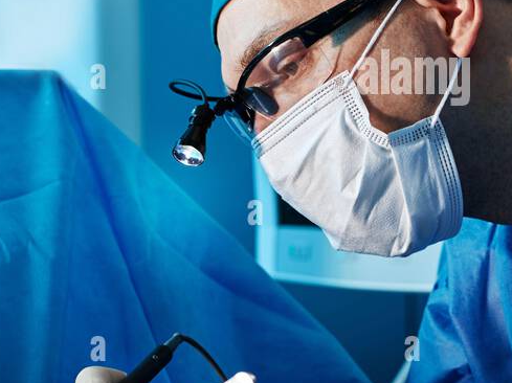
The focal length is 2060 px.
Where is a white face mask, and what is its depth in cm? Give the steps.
Position in the image: (364, 169)
Edges: (281, 116), (460, 228)
Apparent size = √((460 - 281)² + (228 - 116)²) = 211 px
Actual size ≈ 13.0 cm
Depth = focal length × actual size / apparent size = 2060 × 13.0 / 211 = 126.9 cm
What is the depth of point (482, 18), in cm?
126.4
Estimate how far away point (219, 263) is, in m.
1.360
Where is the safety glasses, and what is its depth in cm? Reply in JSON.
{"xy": [303, 58], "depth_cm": 124.7}
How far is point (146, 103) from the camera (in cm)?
174.0
